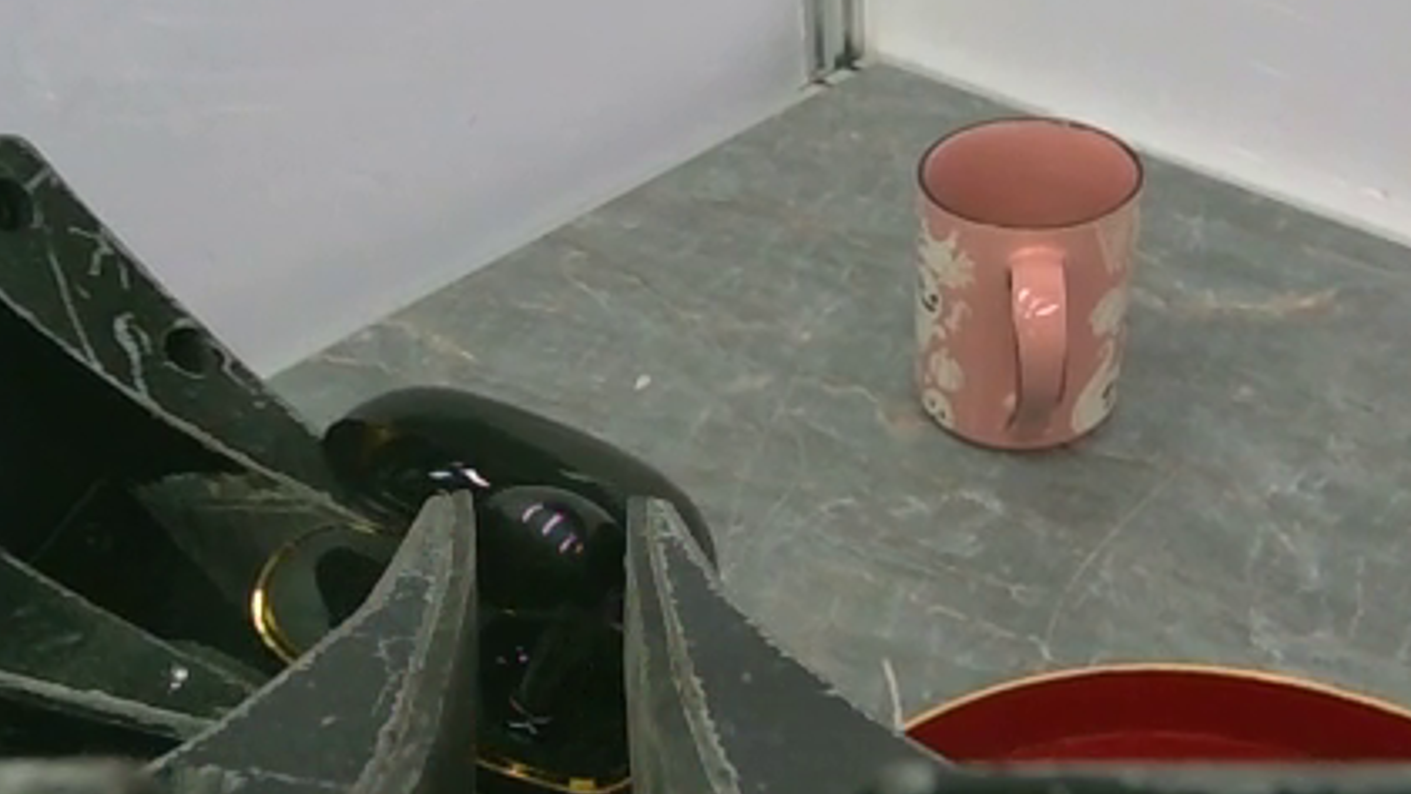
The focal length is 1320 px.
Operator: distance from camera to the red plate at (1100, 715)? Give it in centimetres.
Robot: It's 43.9 centimetres away.
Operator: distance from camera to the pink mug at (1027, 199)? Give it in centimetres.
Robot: It's 54.1 centimetres away.
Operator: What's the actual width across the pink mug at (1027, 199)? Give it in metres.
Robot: I'd say 0.080 metres.
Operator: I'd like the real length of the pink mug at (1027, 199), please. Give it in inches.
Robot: Estimated 5.4 inches.
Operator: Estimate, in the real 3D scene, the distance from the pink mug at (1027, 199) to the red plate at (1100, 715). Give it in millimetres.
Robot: That's roughly 211 millimetres.
